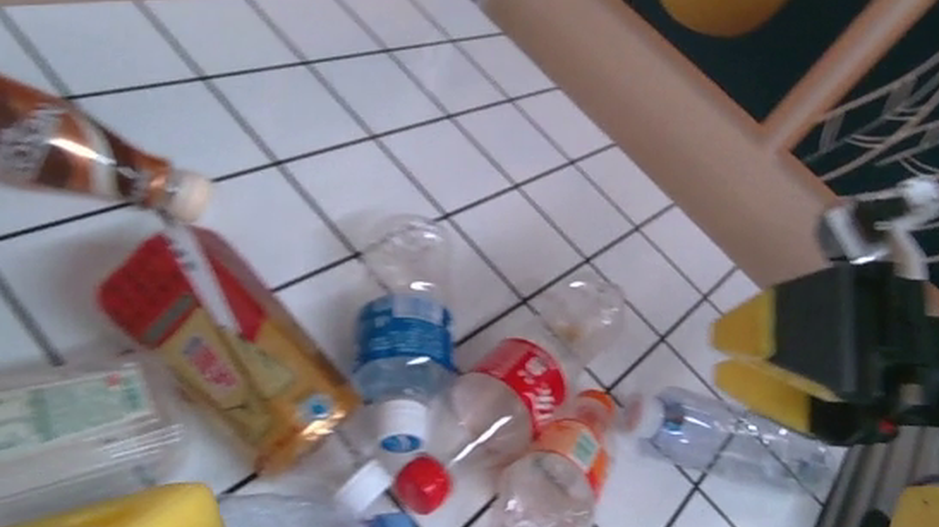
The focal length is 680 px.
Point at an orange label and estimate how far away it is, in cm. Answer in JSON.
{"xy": [570, 438], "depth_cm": 41.8}
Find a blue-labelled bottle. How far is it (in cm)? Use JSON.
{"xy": [405, 344], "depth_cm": 40.6}
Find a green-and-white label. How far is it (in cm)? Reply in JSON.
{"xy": [52, 412], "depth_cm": 29.3}
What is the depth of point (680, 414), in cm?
54.2
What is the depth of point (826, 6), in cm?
68.2
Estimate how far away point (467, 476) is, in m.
0.439
